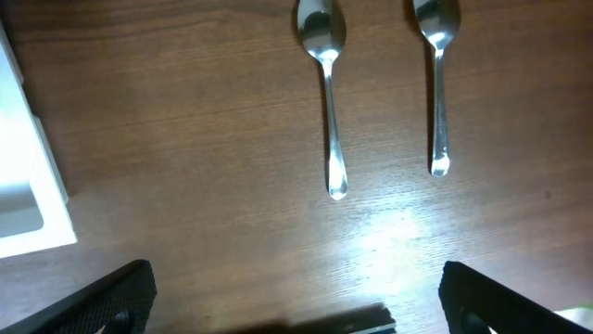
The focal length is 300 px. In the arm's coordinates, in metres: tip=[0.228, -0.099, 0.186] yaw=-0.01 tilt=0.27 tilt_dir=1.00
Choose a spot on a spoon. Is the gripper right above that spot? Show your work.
Spoon: pixel (320, 18)
Where the gripper would land: (264, 162)
Offset right in the picture ≈ 0.049 m
Offset up in the picture ≈ 0.126 m
Picture right, in the arm's axes = (cos(yaw), sin(yaw)) = (cos(-0.01), sin(-0.01)) = (1.000, -0.010)
Picture up, in the arm's axes = (-sin(yaw), cos(yaw)) = (0.010, 1.000)
Move = offset right × picture right + offset up × picture up = 0.049 × (1.000, -0.010) + 0.126 × (0.010, 1.000) = (0.050, 0.126) m
Goal = tip + move = (0.228, -0.099) + (0.050, 0.126) = (0.278, 0.027) m
Length of the move = √(0.050² + 0.126²) = 0.136 m
Lined up (within 0.02 m)? 0.136 ≥ 0.02, so no
